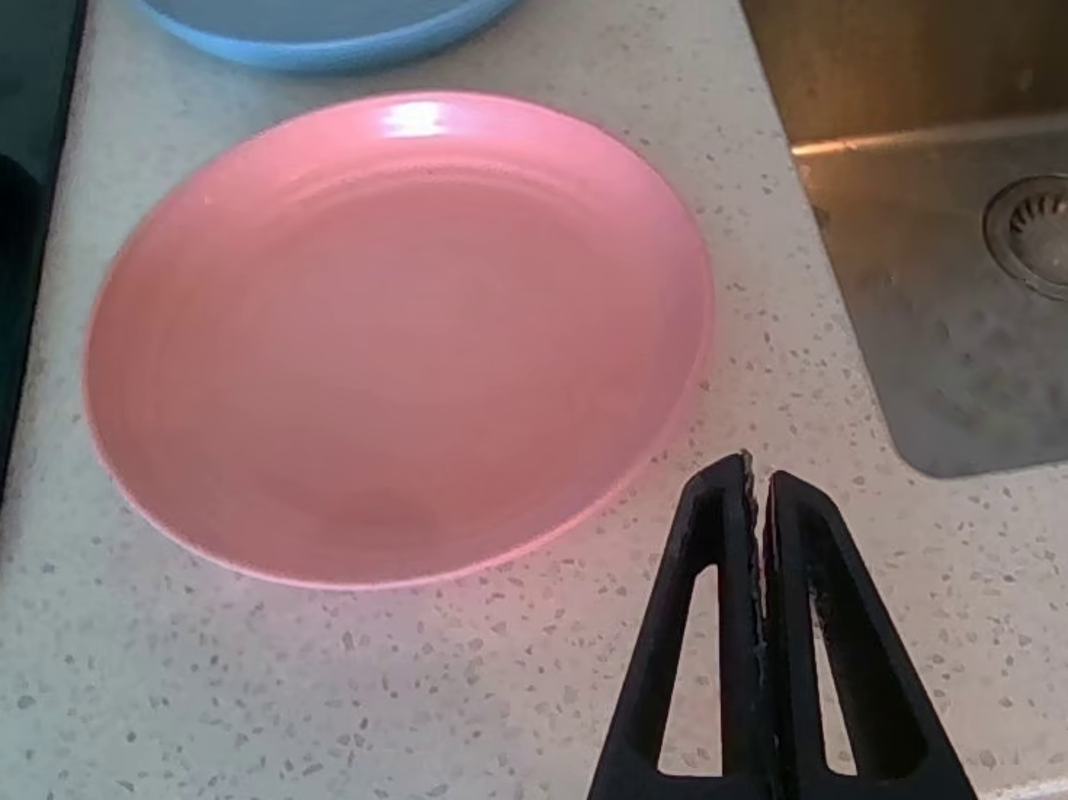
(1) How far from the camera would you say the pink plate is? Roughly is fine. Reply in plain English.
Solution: The distance between the camera and the pink plate comes out to 0.34 m.
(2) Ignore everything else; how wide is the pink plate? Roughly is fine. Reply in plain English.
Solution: For the pink plate, the width is 0.21 m.
